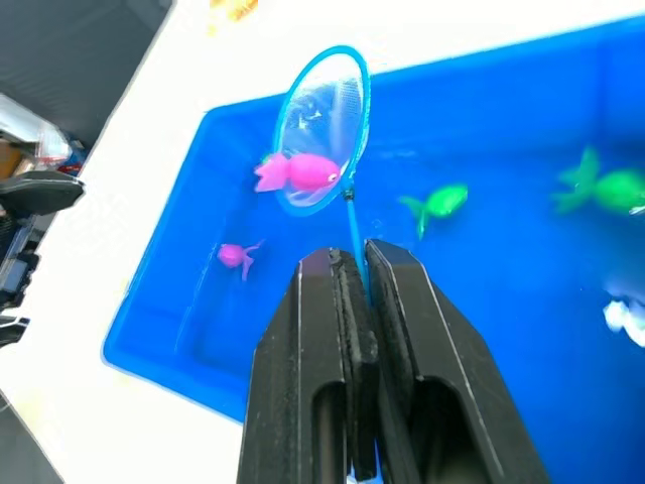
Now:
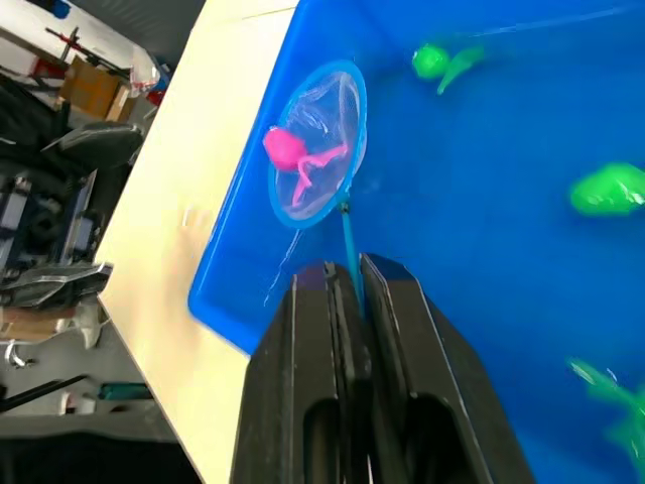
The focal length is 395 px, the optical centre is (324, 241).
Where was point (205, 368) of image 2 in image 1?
[119, 430]
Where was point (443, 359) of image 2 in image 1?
on the gripper
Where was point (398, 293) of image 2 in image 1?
on the gripper
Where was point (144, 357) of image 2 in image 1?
[45, 434]
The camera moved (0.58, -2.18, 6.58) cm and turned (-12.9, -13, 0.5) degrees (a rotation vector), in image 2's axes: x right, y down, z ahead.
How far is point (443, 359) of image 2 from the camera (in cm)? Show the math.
Match in image 1: it moves with the camera, so can't triangulate
Depth ~ 6.1 cm
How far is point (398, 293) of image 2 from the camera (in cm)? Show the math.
Match in image 1: it moves with the camera, so can't triangulate
Depth ~ 7.1 cm
